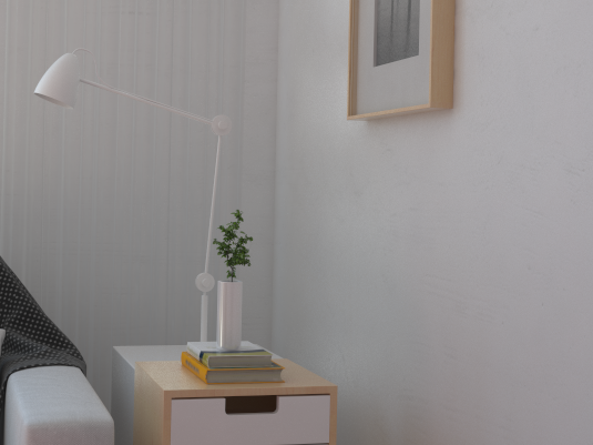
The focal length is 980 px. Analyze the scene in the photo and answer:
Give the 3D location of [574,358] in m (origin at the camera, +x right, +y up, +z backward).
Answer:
(0.44, -0.22, -1.65)

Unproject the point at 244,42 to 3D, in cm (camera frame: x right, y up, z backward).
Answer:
(-16, 55, -296)

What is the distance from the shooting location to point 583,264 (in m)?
1.62

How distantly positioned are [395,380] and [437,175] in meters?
0.49

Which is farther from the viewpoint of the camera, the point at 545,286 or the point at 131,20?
the point at 131,20

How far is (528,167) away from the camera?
177cm

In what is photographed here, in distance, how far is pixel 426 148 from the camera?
2.13 m

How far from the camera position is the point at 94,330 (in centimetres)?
284

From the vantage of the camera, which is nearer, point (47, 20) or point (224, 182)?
point (47, 20)

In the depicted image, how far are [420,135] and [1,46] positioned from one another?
126cm

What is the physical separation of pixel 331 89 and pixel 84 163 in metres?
0.75

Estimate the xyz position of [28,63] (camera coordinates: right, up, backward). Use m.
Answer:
(-0.76, 0.45, -2.72)

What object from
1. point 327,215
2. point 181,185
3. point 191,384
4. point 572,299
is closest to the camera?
point 572,299

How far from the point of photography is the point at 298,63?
113 inches

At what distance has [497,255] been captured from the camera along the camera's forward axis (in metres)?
1.86

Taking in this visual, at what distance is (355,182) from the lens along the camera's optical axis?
2.48 m

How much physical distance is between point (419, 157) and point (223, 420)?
71 cm

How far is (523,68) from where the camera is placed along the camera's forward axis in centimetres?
178

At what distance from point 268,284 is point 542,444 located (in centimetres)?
145

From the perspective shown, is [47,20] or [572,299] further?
[47,20]

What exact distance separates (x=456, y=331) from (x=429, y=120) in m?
0.45

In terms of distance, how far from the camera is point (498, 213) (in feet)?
6.10

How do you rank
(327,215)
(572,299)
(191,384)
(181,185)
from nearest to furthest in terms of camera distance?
(572,299)
(191,384)
(327,215)
(181,185)
